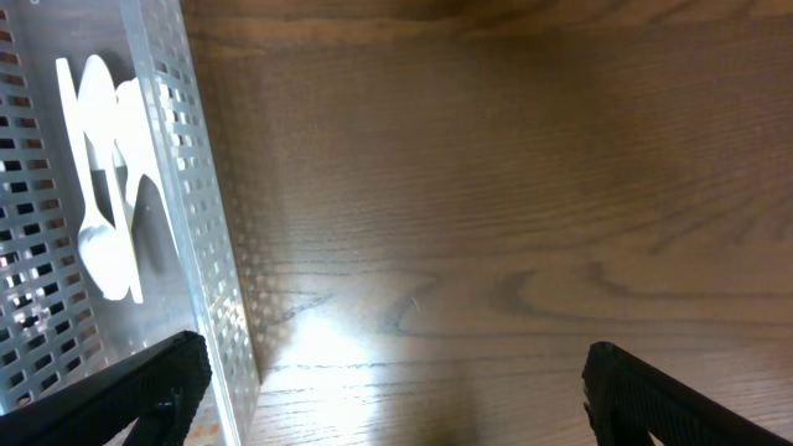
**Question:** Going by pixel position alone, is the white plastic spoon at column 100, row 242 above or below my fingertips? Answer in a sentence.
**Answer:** The white plastic spoon at column 100, row 242 appears above the fingertips in the picture.

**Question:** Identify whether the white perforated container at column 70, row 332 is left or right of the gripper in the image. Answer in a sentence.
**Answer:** To grasp the white perforated container, the jaws have to slide left.

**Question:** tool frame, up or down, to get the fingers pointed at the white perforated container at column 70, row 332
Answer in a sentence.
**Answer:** To aim directly at the white perforated container at column 70, row 332, the end effector must shift, in its own frame, down.

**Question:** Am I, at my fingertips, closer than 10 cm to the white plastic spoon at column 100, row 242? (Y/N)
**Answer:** N

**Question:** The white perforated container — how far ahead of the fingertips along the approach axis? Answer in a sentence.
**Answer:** Depth-wise, along the approach, the white perforated container lies in front of the fingers by 14.0 cm.

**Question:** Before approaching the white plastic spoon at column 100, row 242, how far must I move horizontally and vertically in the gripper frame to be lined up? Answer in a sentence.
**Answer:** In the end effector's frame, pointing the fingers straight at the white plastic spoon at column 100, row 242 calls for a shift of 20.5 cm left and 5.8 cm down.

